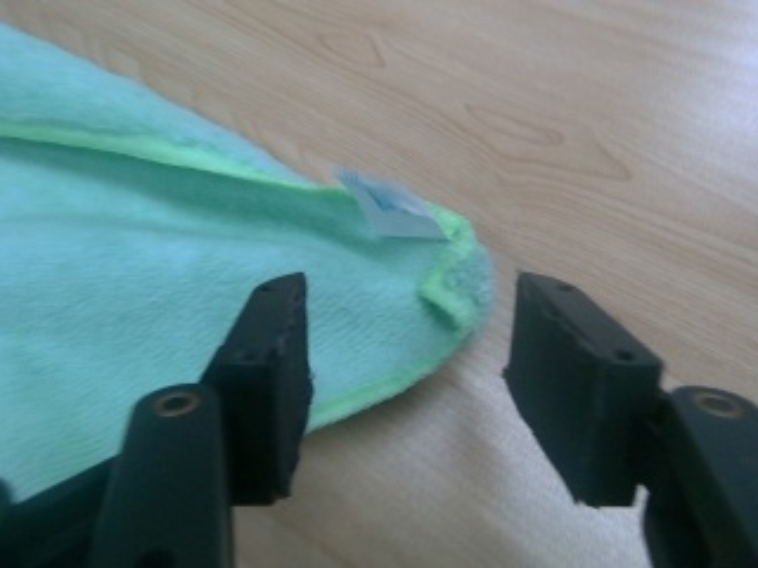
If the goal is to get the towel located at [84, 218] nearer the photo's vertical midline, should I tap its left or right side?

Left.

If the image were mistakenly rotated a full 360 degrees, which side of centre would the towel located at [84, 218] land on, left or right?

Left.

